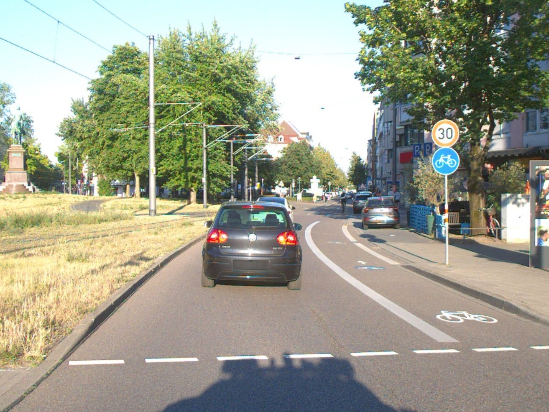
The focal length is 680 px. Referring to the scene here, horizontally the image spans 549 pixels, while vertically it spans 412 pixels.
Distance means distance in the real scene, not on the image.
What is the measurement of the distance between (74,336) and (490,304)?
651 cm

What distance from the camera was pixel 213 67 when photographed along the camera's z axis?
192 ft

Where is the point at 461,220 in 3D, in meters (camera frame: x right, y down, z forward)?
(7.27, 0.53, 26.51)

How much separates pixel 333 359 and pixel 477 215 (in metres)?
19.3

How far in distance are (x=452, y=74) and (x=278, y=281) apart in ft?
44.8

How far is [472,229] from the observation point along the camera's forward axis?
25.0 metres

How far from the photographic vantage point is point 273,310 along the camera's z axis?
961cm

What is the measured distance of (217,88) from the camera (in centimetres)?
6014

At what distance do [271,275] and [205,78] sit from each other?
175ft

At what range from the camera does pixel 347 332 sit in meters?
8.14

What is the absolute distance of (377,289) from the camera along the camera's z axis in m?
12.1

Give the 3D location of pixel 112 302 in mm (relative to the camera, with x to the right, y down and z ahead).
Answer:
(-2220, 1250, 9186)

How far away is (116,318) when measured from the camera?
864cm

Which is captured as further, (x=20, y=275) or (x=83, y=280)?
(x=20, y=275)

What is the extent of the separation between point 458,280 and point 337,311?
12.6ft

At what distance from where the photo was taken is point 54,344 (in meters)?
6.87

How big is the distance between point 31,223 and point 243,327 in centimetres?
2015

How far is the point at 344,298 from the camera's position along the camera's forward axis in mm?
10885

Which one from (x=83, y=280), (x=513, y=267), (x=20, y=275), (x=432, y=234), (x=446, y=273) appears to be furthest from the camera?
(x=432, y=234)

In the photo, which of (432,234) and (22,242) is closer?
(22,242)

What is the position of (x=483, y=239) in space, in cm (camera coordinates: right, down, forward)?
(732, 111, 2391)

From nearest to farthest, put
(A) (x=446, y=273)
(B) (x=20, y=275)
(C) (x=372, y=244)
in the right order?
(B) (x=20, y=275)
(A) (x=446, y=273)
(C) (x=372, y=244)

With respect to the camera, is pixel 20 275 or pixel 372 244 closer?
pixel 20 275
